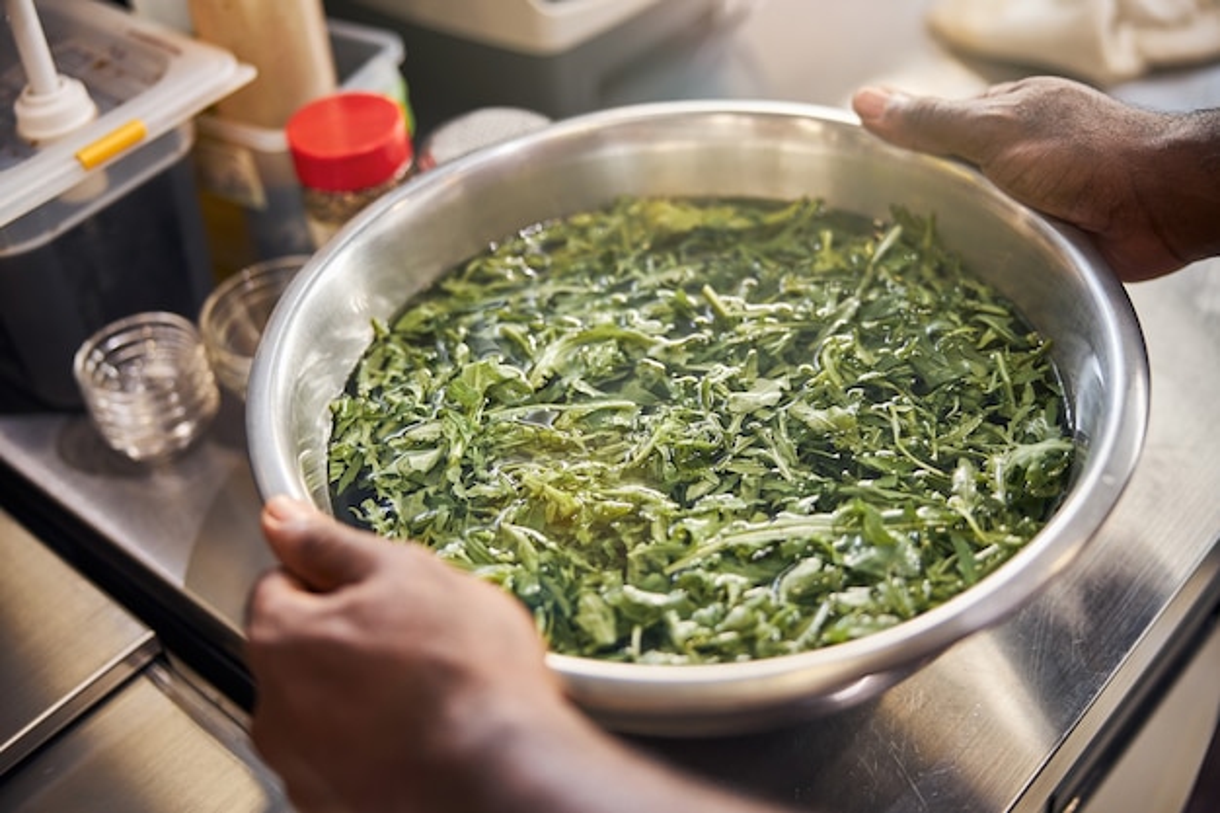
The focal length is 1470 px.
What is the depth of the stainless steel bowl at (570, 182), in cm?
62.8
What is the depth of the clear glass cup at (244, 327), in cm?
74.1
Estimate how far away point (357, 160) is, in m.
0.718
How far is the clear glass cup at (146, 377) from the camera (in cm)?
70.6
